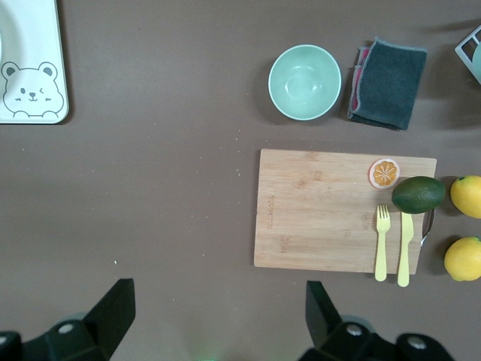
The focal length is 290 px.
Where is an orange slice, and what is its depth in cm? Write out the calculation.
Pixel: (385, 171)
Opposite edges: (369, 173), (399, 173)
Size in the image = 399 - 369 = 30 px
Actual size ~ 5.6 cm
Depth = focal length * actual size / size in the image = 290 * 5.6 / 30 = 54.1 cm
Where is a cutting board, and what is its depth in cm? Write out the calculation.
Pixel: (318, 199)
Opposite edges: (341, 270), (348, 153)
Size in the image = sqrt((348 - 341)**2 + (270 - 153)**2) = 117 px
Actual size ~ 23.6 cm
Depth = focal length * actual size / size in the image = 290 * 23.6 / 117 = 58.5 cm
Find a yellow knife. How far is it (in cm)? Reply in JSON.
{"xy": [406, 218], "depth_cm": 55.3}
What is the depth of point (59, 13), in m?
0.52
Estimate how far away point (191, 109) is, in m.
0.55
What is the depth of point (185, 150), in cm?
56.0
